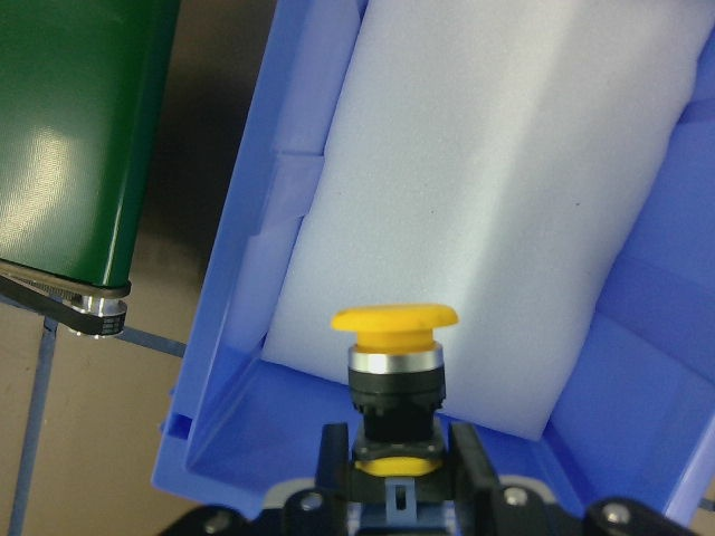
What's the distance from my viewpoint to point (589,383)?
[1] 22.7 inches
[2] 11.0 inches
2

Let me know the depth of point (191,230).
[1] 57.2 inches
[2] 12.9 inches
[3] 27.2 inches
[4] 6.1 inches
2

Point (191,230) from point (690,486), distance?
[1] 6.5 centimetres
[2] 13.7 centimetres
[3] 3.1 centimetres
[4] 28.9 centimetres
4

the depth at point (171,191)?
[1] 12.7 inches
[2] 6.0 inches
1

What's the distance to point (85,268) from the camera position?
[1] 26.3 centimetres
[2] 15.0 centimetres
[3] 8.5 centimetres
1

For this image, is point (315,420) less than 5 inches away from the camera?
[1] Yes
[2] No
2

